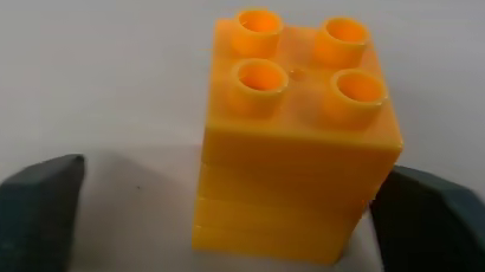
**Question:** For a two-finger grasp, how wide is the orange-yellow cube? Roughly is fine.
**Answer:** 3 centimetres

**Question:** how big is the orange-yellow cube lengthwise
Roughly is fine.
**Answer:** 5 centimetres

**Question:** What distance separates the orange-yellow cube from the camera? Roughly is fine.
**Answer:** 7 centimetres

